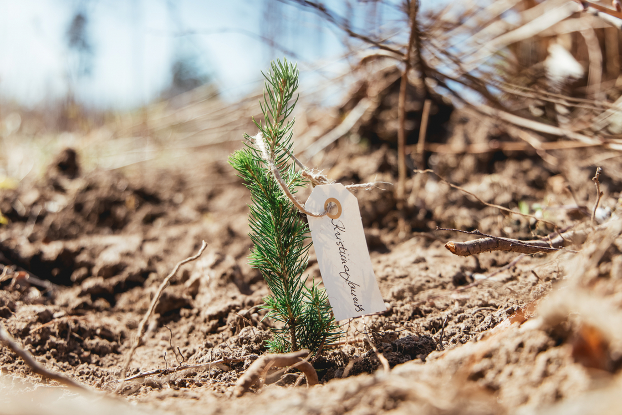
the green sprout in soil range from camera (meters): 0.293
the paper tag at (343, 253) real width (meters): 0.037
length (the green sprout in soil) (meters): 0.203
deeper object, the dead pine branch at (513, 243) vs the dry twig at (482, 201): dry twig
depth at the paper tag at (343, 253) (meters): 0.303
